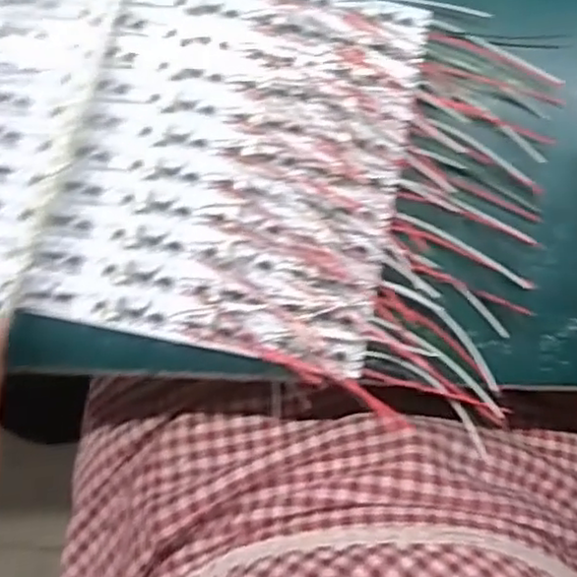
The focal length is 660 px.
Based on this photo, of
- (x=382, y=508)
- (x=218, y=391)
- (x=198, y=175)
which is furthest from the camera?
(x=218, y=391)

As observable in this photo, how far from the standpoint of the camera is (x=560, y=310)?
34.7cm

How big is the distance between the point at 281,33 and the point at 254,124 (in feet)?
0.171

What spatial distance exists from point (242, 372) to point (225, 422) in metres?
0.087

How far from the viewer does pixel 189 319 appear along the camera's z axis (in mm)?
338

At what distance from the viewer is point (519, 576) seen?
360 mm

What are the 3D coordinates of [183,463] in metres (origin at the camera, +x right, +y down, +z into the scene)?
(-0.061, 0.099, 0.421)

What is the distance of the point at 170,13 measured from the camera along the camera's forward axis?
1.081 ft

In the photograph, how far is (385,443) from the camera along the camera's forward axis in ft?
1.312

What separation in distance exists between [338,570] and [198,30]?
280 millimetres

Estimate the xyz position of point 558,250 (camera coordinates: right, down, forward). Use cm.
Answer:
(14.3, -2.2, 34.4)

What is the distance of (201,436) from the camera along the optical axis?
42.2cm

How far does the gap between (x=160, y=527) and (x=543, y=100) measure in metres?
0.313

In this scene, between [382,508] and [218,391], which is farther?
[218,391]

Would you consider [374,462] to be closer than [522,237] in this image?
No

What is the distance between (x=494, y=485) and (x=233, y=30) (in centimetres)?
29.5

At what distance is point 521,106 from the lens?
1.127 ft

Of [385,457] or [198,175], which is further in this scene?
[385,457]

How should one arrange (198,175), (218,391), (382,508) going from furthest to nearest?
(218,391) > (382,508) > (198,175)

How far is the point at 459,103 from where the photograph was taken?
0.336 m

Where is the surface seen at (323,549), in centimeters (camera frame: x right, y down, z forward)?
(1.9, 12.9, 36.8)

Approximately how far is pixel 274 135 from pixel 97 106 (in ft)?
0.297

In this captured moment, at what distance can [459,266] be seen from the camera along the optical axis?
1.124ft
